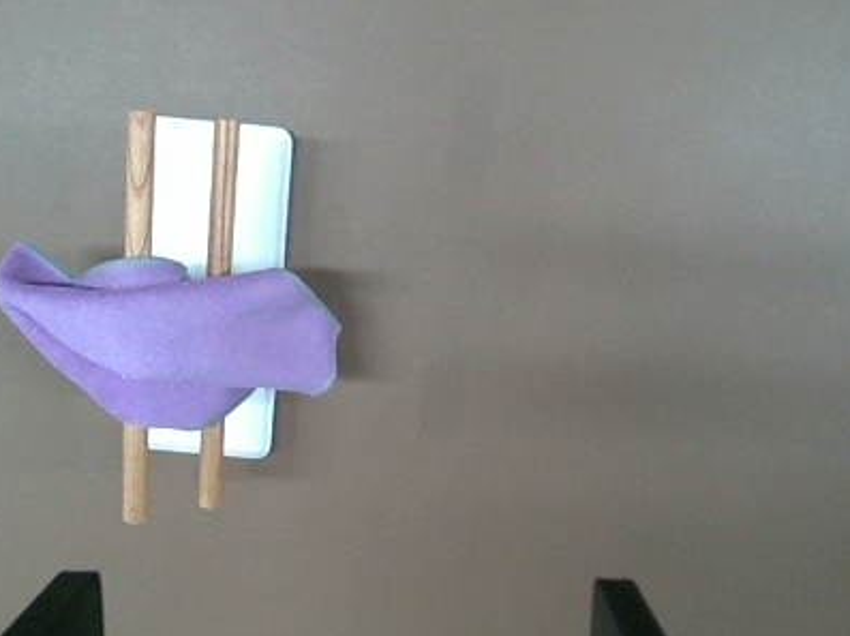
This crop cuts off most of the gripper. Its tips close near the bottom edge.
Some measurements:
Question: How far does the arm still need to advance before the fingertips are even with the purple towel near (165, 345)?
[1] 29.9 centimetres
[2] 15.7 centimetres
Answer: 1

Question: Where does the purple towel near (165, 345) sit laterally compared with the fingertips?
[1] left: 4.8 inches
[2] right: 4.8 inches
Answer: 1

